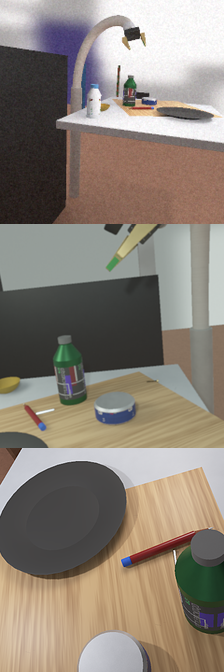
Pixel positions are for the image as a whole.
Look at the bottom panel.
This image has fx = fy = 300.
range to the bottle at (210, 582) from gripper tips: 8 inches
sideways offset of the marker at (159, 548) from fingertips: right by 3 inches
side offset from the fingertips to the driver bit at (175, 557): right by 4 inches
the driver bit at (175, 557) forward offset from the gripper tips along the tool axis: 13 inches
